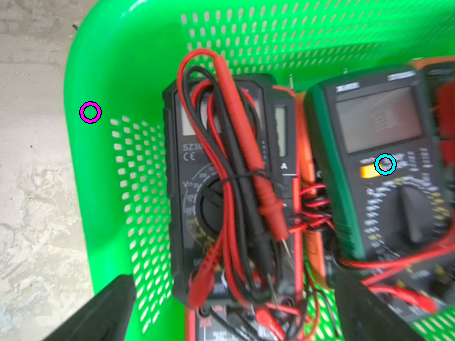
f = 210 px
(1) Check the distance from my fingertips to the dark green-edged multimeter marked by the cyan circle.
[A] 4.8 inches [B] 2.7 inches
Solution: A
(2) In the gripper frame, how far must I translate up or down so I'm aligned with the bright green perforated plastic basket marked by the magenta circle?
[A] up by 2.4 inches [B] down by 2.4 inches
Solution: A
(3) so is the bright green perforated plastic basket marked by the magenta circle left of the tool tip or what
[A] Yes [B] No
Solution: A
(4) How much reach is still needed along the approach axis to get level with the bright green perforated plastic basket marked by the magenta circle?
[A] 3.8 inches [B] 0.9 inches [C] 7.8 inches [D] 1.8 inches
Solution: D
